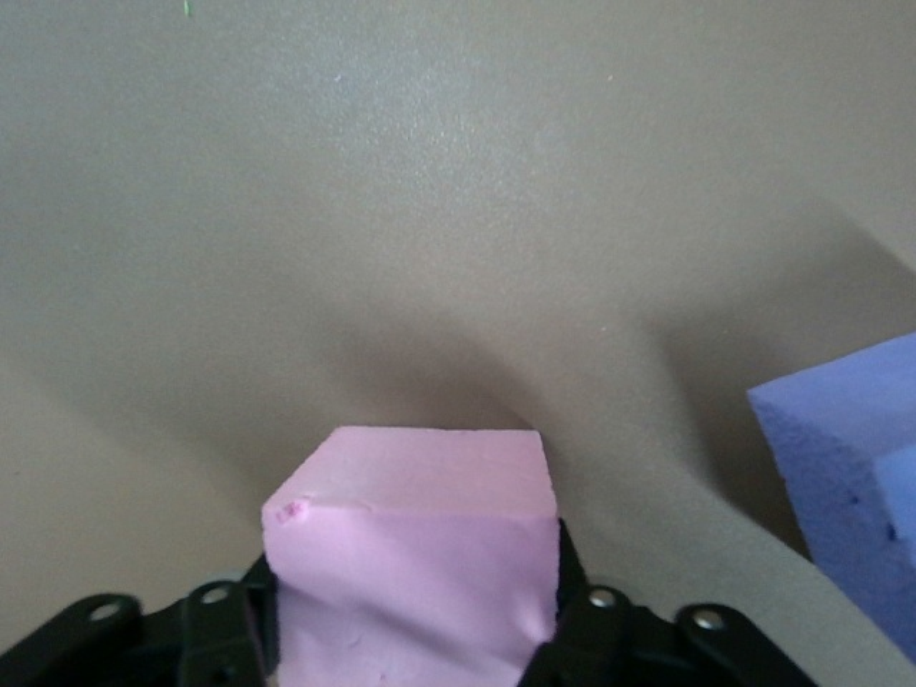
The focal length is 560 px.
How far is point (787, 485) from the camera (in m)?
0.162
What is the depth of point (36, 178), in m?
0.177
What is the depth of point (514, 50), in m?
0.156
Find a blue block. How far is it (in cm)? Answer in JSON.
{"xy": [837, 421], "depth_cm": 12.4}
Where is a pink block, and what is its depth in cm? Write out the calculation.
Location: (411, 540)
Endpoints: (268, 556), (557, 556)
Size in pixels = 557 − 268 = 289 px
True size ≈ 6.3 cm
Distance = focal length × true size / size in pixels = 560 × 6.3 / 289 = 12.2 cm
